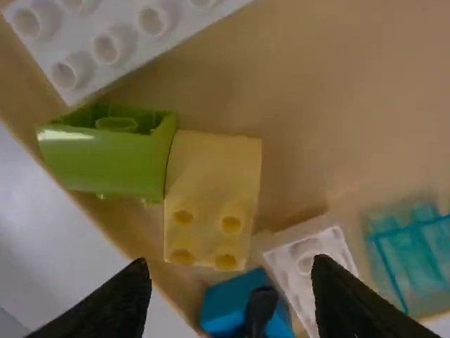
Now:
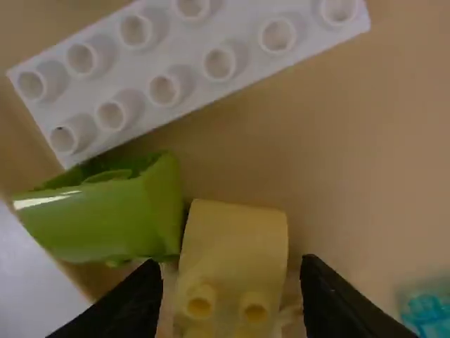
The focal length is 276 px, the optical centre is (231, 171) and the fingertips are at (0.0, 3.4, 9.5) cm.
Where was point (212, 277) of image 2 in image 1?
[194, 194]
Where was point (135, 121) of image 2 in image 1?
[128, 55]
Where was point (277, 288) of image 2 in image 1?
[251, 205]
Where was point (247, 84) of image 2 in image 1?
[231, 10]
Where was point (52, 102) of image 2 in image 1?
[50, 40]
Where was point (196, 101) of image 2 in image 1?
[184, 29]
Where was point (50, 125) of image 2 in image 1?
[50, 63]
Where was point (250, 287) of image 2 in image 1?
[227, 201]
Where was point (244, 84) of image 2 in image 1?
[228, 11]
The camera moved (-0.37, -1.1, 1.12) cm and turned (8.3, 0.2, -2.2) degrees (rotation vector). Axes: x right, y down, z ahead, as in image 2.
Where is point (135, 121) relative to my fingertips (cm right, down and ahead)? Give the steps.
Match in image 1: (128, 55)
Lens distortion: small
With the camera's turn undone = (128, 55) rotated by (-8.3, -0.2, 2.2) degrees = (136, 96)
Parallax in y = 96 - 121 = -25 px
Pixels from centre = 96 - 171 = -75 px
Depth = (focal length · move down - pixels from centre · move ahead) / parallax = (276 · (-1.1) - (-75) · 1.12) / (-25) = (-303.6 - (-84)) / (-25) = -219.6 / (-25) = 8.8 cm
Right of the camera = (x - centre x) · depth / focal length = (135 - 231) · 8.8 / 276 = -3.1 cm
Down from the camera = (y - centre y) · depth / focal length = (121 - 171) · 8.8 / 276 = -1.6 cm
Offset = (right, down, depth) - fingertips = (-3.1, -1.6, 8.8) - (0.0, 3.4, 9.5) = (-3.1, -5.0, -0.7) cm
Between the fingers? no
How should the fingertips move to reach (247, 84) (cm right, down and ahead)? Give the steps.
Match in image 1: (231, 10)
Lens distortion: small
With the camera's turn undone = (231, 10) rotated by (-8.3, -0.2, 2.2) degrees = (235, 60)
Parallax in y = 60 - 84 = -24 px
Pixels from centre = 60 - 171 = -111 px
Depth = (focal length · move down - pixels from centre · move ahead) / parallax = (276 · (-1.1) - (-111) · 1.12) / (-24) = (-303.6 - (-124.32)) / (-24) = -179.28 / (-24) = 7.5 cm
Right of the camera = (x - centre x) · depth / focal length = (247 - 231) · 7.5 / 276 = 0.4 cm
Down from the camera = (y - centre y) · depth / focal length = (84 - 171) · 7.5 / 276 = -2.4 cm
Offset = (right, down, depth) - fingertips = (0.4, -2.4, 7.5) - (0.0, 3.4, 9.5) = (0.4, -5.8, -2.0) cm
Between the fingers? no
